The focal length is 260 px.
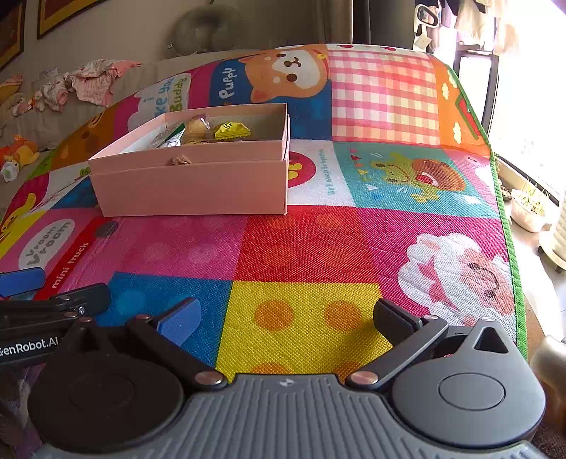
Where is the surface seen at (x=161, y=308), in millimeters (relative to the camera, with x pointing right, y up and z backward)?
(-81, -45, -155)

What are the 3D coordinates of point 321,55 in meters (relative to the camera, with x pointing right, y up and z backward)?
(0.061, 0.314, -0.375)

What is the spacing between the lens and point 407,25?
2.263 ft

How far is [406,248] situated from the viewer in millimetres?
204

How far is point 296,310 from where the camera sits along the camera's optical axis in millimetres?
158

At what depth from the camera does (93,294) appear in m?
0.135

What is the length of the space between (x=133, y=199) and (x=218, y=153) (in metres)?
0.101

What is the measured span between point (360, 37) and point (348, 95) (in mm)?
452

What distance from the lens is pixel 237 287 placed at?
0.172 metres

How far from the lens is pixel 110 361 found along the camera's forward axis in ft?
0.175

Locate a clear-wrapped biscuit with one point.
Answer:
(196, 125)

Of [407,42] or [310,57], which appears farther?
[407,42]

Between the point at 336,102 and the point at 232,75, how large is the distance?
179mm

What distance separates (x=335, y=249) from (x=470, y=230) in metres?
0.154

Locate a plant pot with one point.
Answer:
(529, 211)

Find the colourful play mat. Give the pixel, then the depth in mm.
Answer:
(318, 247), 205 mm

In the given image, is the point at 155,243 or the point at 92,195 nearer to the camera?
the point at 155,243

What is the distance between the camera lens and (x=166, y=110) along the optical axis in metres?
0.389

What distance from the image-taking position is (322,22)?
633 mm

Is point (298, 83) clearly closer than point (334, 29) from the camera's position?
Yes

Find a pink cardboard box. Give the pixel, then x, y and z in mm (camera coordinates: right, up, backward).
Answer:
(191,186), at (-83, 45, -218)

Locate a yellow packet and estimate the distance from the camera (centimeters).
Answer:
(232, 130), 25.8 centimeters
